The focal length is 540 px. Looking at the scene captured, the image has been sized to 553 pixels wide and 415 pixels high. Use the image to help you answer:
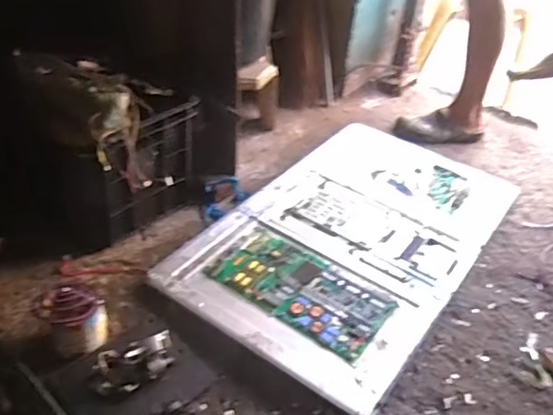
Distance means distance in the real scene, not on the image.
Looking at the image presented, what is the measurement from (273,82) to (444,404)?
39.60 inches

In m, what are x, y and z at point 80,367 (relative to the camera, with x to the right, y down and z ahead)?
(-0.367, 0.299, 1.011)

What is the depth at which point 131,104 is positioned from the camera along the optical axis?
1162 millimetres

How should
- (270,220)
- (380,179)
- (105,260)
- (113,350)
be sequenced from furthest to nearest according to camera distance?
(380,179) → (270,220) → (105,260) → (113,350)

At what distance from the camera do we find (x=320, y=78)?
6.200 feet

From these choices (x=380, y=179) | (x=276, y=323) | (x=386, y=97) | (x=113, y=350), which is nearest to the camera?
(x=113, y=350)

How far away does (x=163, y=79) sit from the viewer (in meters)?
1.363

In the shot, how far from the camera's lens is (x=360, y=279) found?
1.218 metres

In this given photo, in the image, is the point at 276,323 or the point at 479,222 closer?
the point at 276,323

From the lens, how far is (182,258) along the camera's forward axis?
4.083ft

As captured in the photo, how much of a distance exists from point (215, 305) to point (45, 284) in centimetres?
37.1

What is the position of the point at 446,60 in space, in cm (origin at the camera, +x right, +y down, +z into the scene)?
(68.2, -59.1, 218.4)

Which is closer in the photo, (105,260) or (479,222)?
(105,260)

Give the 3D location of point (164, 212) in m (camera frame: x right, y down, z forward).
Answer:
(-0.291, 0.013, 1.403)

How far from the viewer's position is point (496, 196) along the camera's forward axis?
154.8cm

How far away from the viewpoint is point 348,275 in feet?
4.025

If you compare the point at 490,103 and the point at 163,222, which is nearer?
the point at 163,222

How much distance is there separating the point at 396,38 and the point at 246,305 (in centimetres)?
136.0

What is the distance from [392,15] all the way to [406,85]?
259 millimetres

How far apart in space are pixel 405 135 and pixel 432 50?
0.624 meters

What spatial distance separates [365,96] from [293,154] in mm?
485

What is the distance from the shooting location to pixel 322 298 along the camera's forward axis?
45.73 inches

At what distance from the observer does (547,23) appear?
192.0 cm
